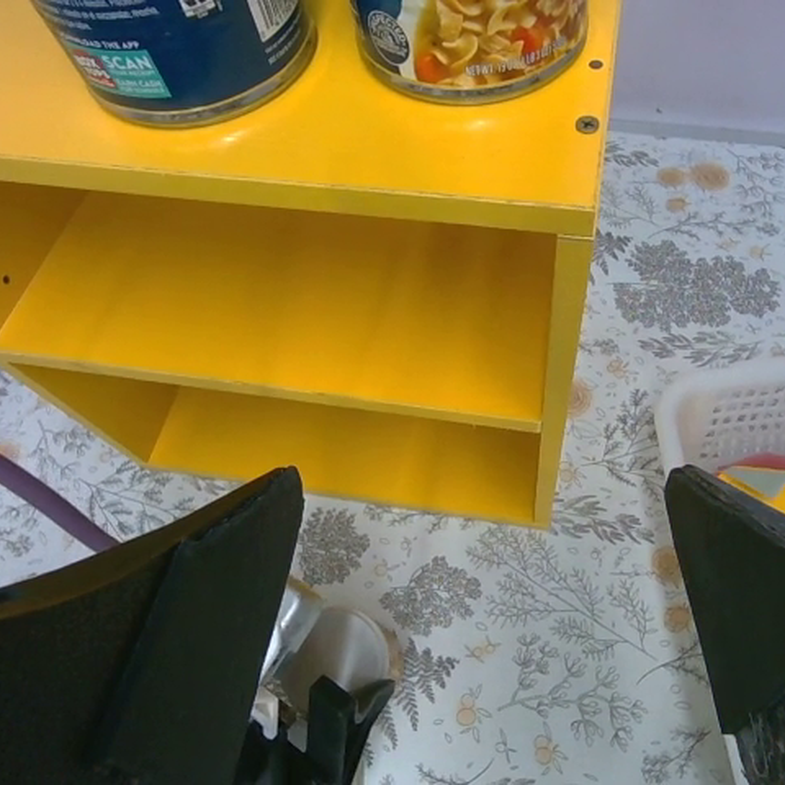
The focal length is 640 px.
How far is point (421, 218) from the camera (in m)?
0.208
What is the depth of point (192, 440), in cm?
53.8
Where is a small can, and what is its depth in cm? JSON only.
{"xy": [179, 64], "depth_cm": 19.9}
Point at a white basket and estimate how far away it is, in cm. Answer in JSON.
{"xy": [723, 416], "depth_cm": 46.5}
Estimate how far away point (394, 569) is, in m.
0.493
